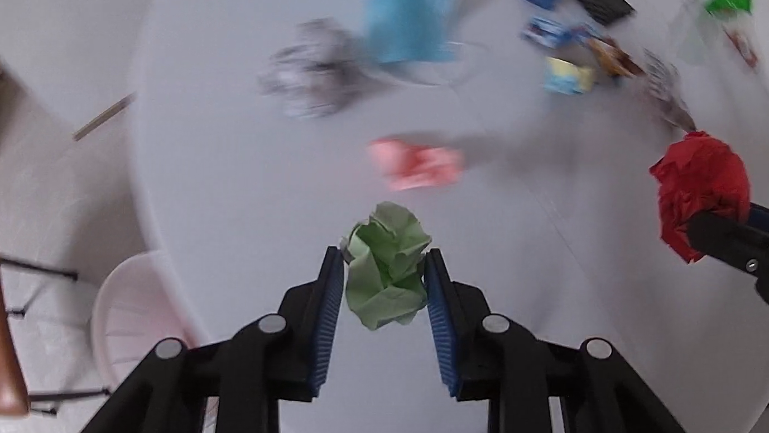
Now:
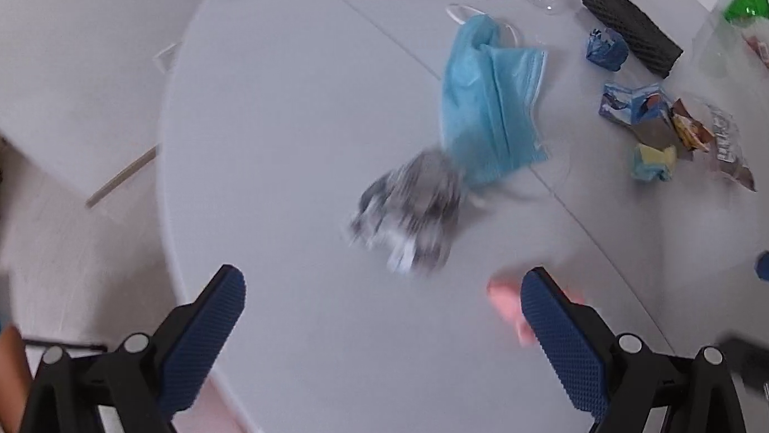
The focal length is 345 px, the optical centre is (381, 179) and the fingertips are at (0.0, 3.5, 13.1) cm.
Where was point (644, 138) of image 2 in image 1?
[559, 55]
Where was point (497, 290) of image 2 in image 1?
[379, 145]
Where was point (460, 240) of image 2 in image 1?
[360, 104]
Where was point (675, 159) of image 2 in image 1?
[593, 80]
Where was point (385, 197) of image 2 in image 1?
[289, 52]
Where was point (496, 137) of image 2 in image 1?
[402, 31]
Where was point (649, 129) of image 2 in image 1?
[566, 49]
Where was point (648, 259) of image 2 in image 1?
[552, 161]
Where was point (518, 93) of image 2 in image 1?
[431, 3]
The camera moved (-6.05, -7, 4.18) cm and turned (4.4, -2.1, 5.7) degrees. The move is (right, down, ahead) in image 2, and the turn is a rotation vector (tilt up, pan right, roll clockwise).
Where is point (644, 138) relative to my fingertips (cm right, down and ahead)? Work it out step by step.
Same point in image 1: (559, 55)
Lens distortion: too large to triangulate
Depth ~ 23.6 cm
Right of the camera ~ 23.2 cm
Down from the camera ~ -3.6 cm
Offset = (right, down, depth) - fingertips = (23.2, -3.6, 23.6) - (0.0, 3.5, 13.1) = (23.2, -7.1, 10.5) cm
Is that point where the fingertips would close? no
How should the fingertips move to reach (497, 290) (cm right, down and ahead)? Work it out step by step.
Same point in image 1: (379, 145)
Lens distortion: too large to triangulate
Depth ~ 18.7 cm
Right of the camera ~ 6.8 cm
Down from the camera ~ 6.5 cm
Offset = (right, down, depth) - fingertips = (6.8, 6.5, 18.7) - (0.0, 3.5, 13.1) = (6.8, 3.0, 5.6) cm
Is that point where the fingertips would close? no
